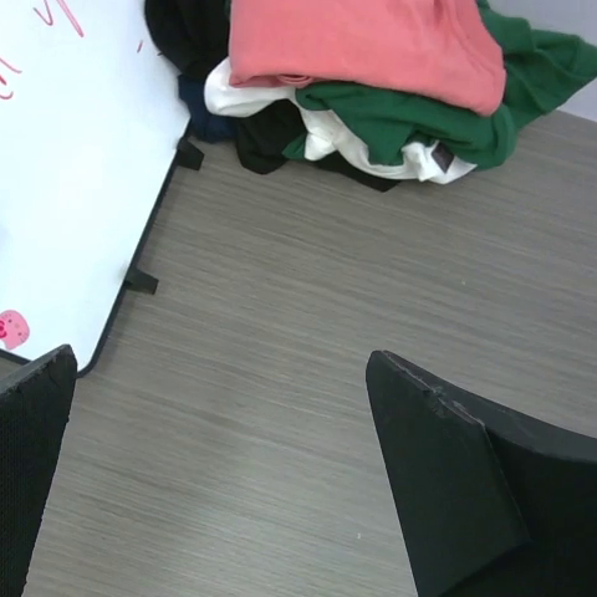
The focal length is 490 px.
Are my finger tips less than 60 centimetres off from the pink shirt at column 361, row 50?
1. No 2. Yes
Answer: 2
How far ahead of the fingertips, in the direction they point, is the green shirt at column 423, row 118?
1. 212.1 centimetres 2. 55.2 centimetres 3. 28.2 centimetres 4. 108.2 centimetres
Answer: 3
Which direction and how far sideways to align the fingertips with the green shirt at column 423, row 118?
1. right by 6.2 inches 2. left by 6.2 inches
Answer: 1
